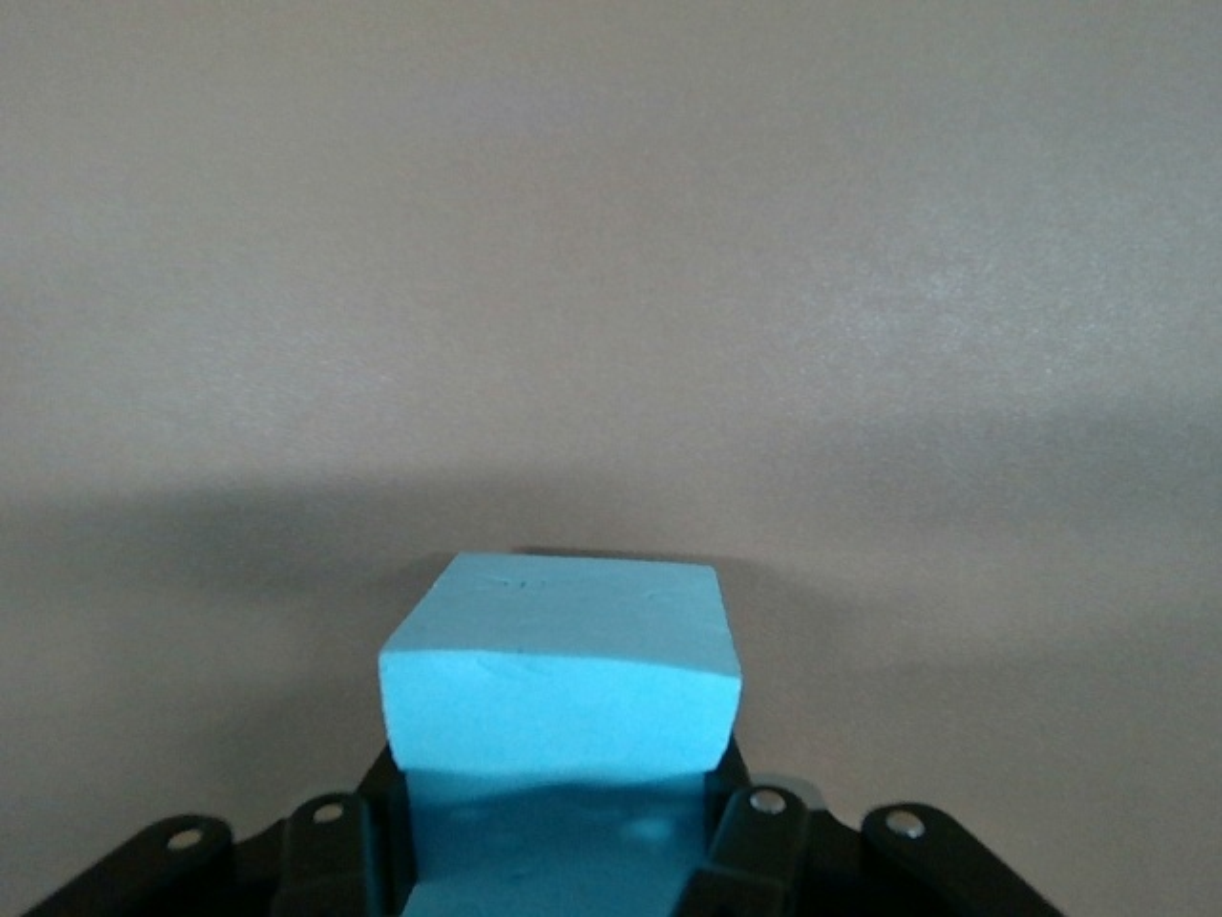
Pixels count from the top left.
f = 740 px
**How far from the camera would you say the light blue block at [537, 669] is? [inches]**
4.8 inches.

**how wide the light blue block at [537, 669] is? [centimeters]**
5.9 centimeters.

